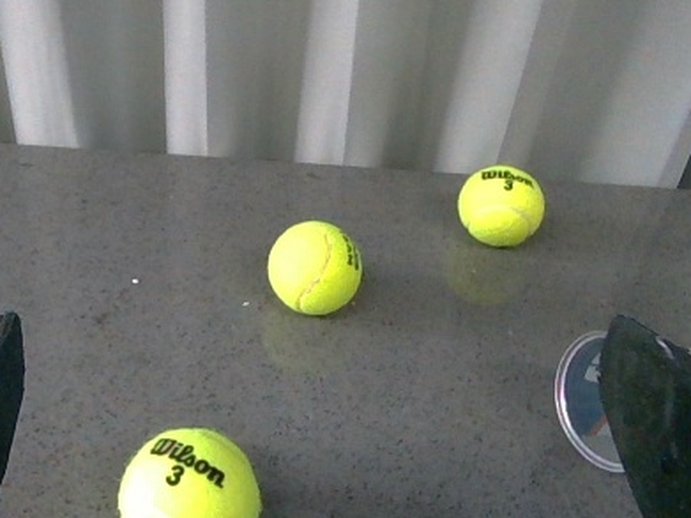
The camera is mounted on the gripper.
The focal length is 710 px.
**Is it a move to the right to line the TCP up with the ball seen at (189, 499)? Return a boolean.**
False

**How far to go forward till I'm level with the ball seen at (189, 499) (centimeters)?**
12.7 cm.

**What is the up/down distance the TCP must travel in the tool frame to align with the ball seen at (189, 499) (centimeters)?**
20.5 cm down.

